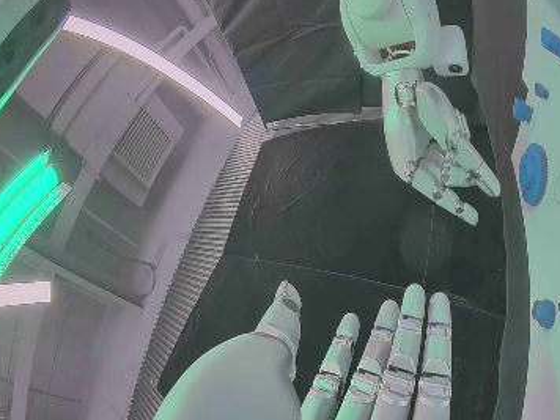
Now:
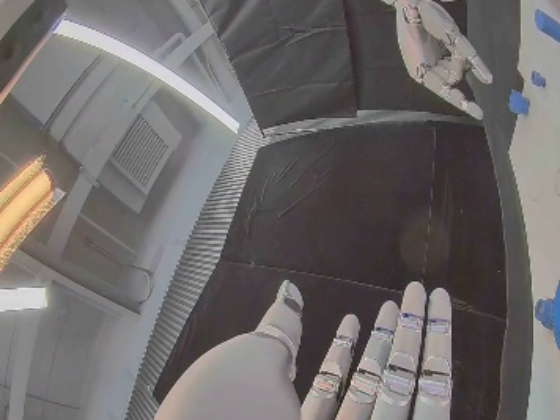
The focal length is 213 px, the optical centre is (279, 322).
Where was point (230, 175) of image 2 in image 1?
[233, 169]
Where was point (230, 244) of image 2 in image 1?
[233, 238]
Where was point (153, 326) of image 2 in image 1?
[156, 319]
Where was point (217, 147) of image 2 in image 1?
[220, 140]
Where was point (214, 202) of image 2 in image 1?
[217, 195]
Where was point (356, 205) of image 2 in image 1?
[359, 201]
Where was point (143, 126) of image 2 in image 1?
[146, 119]
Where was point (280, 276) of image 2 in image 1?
[281, 272]
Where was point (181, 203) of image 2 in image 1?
[184, 197]
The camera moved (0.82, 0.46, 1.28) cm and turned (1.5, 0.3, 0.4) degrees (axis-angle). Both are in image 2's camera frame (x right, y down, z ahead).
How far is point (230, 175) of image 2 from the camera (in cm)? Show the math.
Match in image 1: (233, 169)
Lens distortion: too large to triangulate
Depth by eye ≈ 138.9 cm
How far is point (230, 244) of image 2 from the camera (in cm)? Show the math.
Match in image 1: (233, 238)
Lens distortion: too large to triangulate
Depth by eye ≈ 113.8 cm
